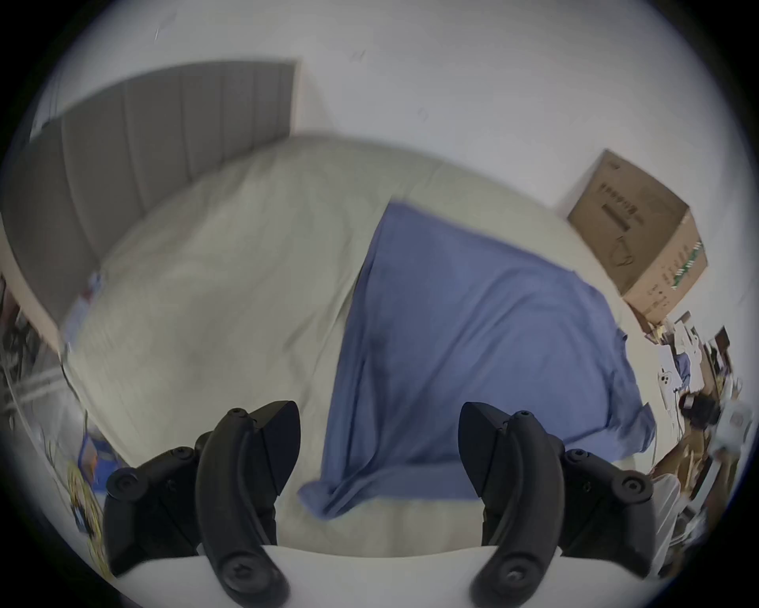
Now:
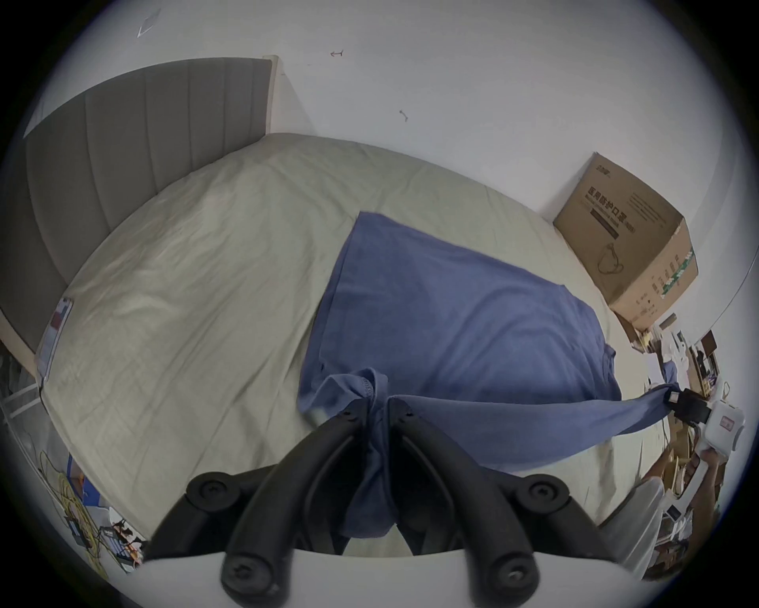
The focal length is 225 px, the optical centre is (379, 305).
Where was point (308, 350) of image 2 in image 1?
[351, 308]
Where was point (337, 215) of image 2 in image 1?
[369, 203]
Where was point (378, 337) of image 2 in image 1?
[411, 301]
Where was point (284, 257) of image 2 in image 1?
[325, 234]
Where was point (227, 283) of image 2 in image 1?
[273, 254]
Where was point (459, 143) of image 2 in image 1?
[475, 141]
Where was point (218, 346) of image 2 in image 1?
[267, 304]
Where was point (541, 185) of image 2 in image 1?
[555, 182]
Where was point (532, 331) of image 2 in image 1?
[546, 308]
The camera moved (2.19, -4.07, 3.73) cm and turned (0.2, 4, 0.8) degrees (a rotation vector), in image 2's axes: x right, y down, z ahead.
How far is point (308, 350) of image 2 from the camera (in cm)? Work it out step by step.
Same point in image 1: (351, 308)
Lens distortion: small
Without the rotation = (351, 308) rotated by (-0.2, -4, -0.8) degrees = (335, 309)
Parallax in y = 309 - 350 = -41 px
Pixels from centre = 309 - 305 = 4 px
Depth = (focal length × move down - pixels from centre × move ahead) / parallax = (225 × (-4.07) - 4 × 3.73) / (-41) = (-915.75 - 14.92) / (-41) = -930.67 / (-41) = 22.7 cm
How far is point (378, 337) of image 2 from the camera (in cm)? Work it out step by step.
Same point in image 1: (411, 301)
Lens distortion: small
Without the rotation = (411, 301) rotated by (-0.2, -4, -0.8) degrees = (395, 301)
Parallax in y = 301 - 337 = -36 px
Pixels from centre = 301 - 305 = -4 px
Depth = (focal length × move down - pixels from centre × move ahead) / parallax = (225 × (-4.07) - (-4) × 3.73) / (-36) = (-915.75 - (-14.92)) / (-36) = -900.83 / (-36) = 25.0 cm
